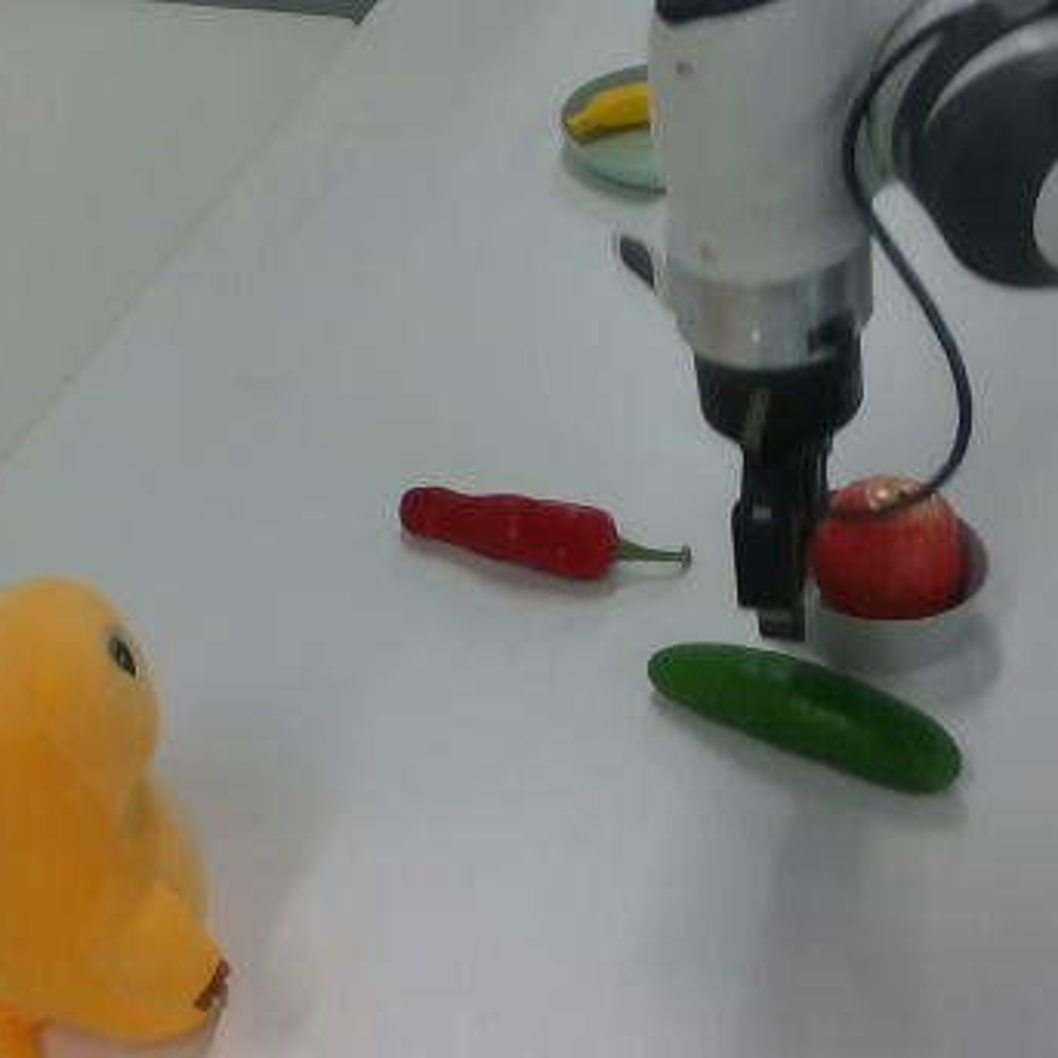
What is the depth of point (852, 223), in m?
0.785
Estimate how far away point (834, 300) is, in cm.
79.7
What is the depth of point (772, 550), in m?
0.853
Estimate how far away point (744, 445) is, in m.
0.860
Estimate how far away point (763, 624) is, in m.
0.907
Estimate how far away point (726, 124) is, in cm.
74.0
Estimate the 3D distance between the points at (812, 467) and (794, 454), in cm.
3.0
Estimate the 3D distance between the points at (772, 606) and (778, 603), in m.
0.003
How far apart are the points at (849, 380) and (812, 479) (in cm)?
5.8
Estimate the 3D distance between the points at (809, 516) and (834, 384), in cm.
7.6
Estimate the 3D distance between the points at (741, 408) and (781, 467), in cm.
3.7
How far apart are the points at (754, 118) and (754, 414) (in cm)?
16.0
